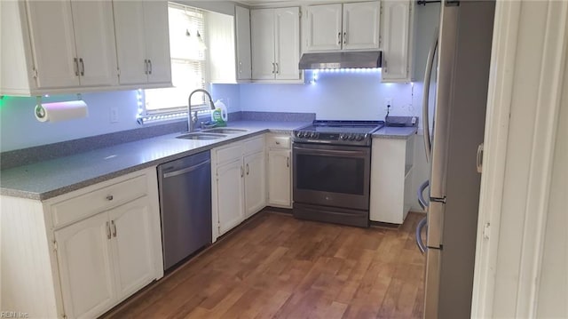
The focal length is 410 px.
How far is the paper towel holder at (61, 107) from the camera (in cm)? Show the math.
Edge pixels: (33, 109), (87, 106)
True size: about 31.4 cm
Apparent size = sqrt((87 - 33)^2 + (109 - 106)^2) = 54 px
Depth = focal length * true size / apparent size = 410 * 31.4 / 54 = 238.4 cm
